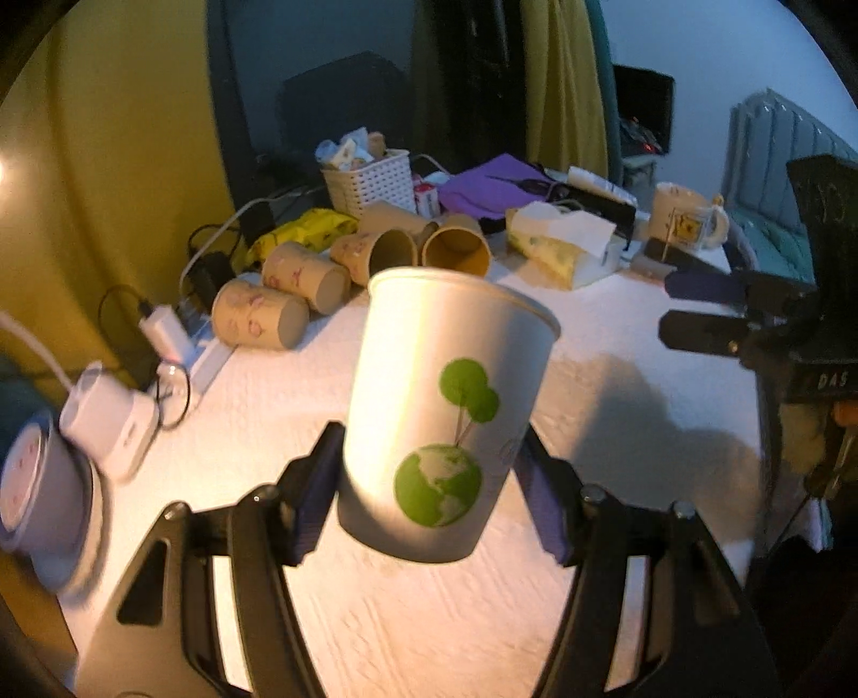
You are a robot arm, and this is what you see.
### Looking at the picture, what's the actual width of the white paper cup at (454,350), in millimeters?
about 53 millimeters

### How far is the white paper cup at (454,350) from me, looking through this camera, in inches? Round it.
about 3 inches

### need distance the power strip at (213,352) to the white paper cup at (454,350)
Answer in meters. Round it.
about 0.30 meters

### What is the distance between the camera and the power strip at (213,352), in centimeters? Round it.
about 29 centimeters

